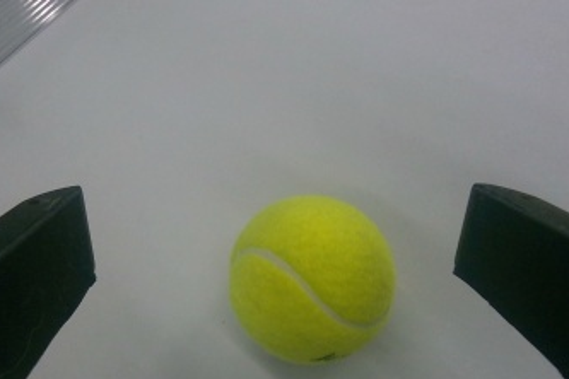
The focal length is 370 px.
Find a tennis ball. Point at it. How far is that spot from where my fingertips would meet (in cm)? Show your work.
Where the fingertips would meet: pixel (276, 226), depth ≈ 11.2 cm
Tennis ball: pixel (311, 265), depth ≈ 12.3 cm
Ahead = object depth − fingertip depth = 12.3 − 11.2 = 1.1 cm
Right of the fingertips ≈ 1.3 cm
Down from the fingertips ≈ 1.4 cm
Straight-line distance = √(ahead² + right² + down²) = √(1.1² + 1.3² + 1.4²) = 2.2 cm
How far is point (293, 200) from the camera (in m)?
0.142
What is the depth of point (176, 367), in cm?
17.9
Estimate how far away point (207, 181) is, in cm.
22.3
